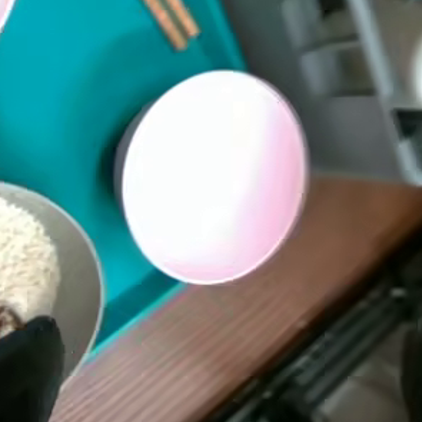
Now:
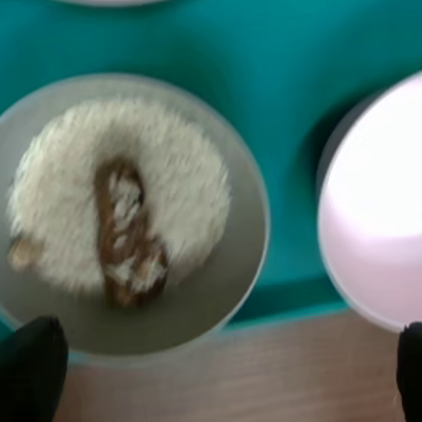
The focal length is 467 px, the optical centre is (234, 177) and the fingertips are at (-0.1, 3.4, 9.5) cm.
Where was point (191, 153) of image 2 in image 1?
[3, 223]
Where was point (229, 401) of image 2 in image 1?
[125, 406]
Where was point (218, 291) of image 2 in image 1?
[75, 323]
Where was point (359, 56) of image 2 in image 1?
[112, 91]
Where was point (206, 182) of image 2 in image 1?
[26, 241]
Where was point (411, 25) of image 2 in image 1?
[141, 55]
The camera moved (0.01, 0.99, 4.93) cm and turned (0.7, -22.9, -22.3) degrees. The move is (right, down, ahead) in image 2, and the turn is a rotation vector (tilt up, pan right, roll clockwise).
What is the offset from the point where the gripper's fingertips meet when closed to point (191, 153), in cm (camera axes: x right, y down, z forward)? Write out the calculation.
Same point in image 1: (3, 223)
Lens distortion: small
Corrected for the turn = (3, 223) rotated by (-0.7, 22.9, 22.3) degrees = (201, 176)
Shift in y = 176 - 153 = 23 px
Pixels from centre = 176 - 177 = -1 px
Depth = (focal length × move down - pixels from centre × move ahead) / shift = (467 × 0.99 - (-1) × 4.93) / 23 = (462.33 - (-4.93)) / 23 = 467.26 / 23 = 20.3 cm
Right of the camera = (x - centre x) × depth / focal length = (191 - 234) × 20.3 / 467 = -1.9 cm
Down from the camera = (y - centre y) × depth / focal length = (153 - 177) × 20.3 / 467 = -1.0 cm
Offset = (right, down, depth) - fingertips = (-1.9, -1.0, 20.3) - (-0.1, 3.4, 9.5) = (-1.8, -4.4, 10.8) cm
Is that point where the fingertips would close? no
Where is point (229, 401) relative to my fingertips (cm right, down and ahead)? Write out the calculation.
Same point in image 1: (125, 406)
Lens distortion: small
Corrected for the turn = (125, 406) rotated by (-0.7, 22.9, 22.3) degrees = (233, 381)
Shift in y = 381 - 401 = -20 px
Pixels from centre = 381 - 177 = 204 px
Depth = (focal length × move down - pixels from centre × move ahead) / shift = (467 × 0.99 - 204 × 4.93) / (-20) = (462.33 - 1005.72) / (-20) = -543.39 / (-20) = 27.2 cm
Right of the camera = (x - centre x) × depth / focal length = (229 - 234) × 27.2 / 467 = -0.3 cm
Down from the camera = (y - centre y) × depth / focal length = (401 - 177) × 27.2 / 467 = 13.0 cm
Offset = (right, down, depth) - fingertips = (-0.3, 13.0, 27.2) - (-0.1, 3.4, 9.5) = (-0.2, 9.6, 17.7) cm
Is that point where the fingertips would close? no
